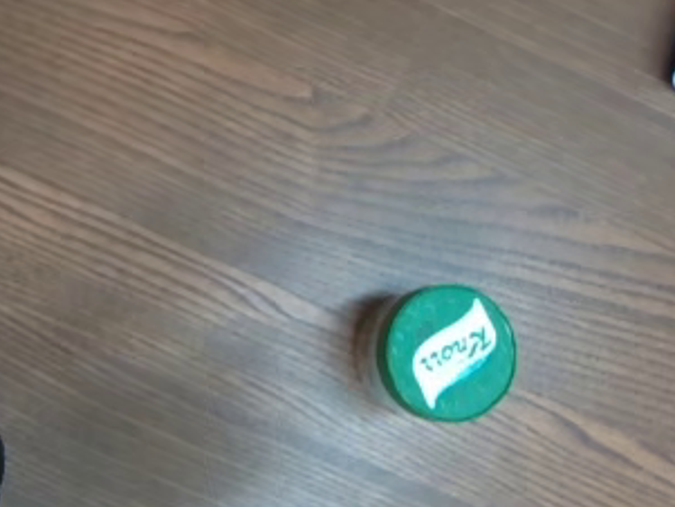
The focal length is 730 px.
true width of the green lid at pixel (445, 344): 6.7 cm.
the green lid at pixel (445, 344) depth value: 34.9 cm.
